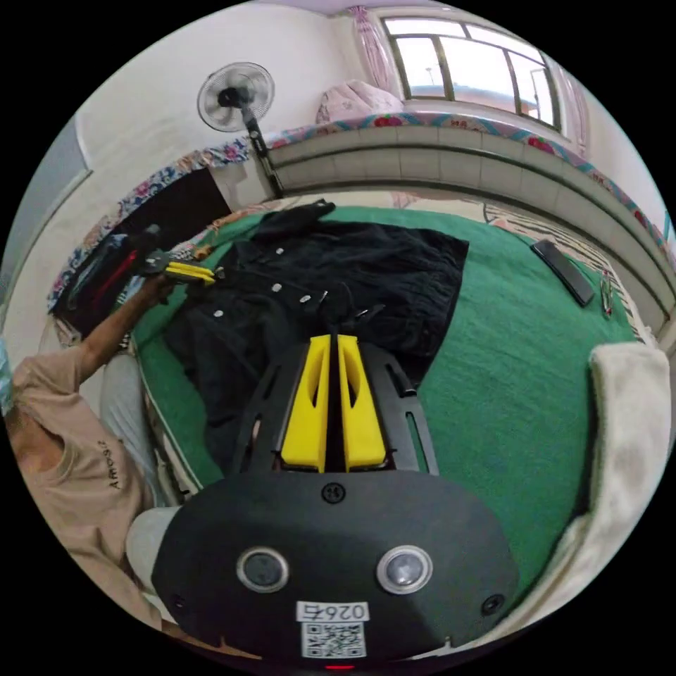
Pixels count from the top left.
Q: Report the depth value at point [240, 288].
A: 41cm
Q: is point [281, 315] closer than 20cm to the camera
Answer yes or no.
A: no
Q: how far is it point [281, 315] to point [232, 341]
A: 10cm
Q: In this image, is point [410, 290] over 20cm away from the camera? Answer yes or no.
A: yes
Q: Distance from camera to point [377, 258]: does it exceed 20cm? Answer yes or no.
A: yes
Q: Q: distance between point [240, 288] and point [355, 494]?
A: 47cm
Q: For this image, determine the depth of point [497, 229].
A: 35cm
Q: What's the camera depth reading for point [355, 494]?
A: 4cm
